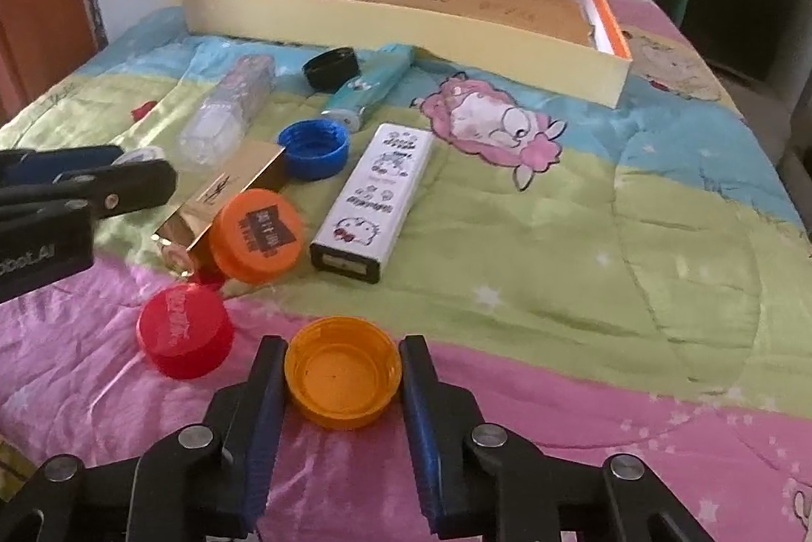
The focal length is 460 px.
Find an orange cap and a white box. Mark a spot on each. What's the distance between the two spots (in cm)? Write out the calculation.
Orange cap: at (253, 239), depth ~ 14.2 cm
White box: at (353, 242), depth ~ 15.0 cm
Gap in the image plane ~ 3.1 cm
Depth gap = 15.0 - 14.2 = 0.8 cm
Distance = sqrt(gap in the image plane**2 + depth gap**2) = sqrt(3.1**2 + 0.8**2) = 3.2 cm
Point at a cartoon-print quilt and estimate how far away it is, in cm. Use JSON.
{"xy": [620, 279], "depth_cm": 14.9}
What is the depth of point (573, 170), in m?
0.192
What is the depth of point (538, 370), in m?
0.127
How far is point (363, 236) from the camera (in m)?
0.152
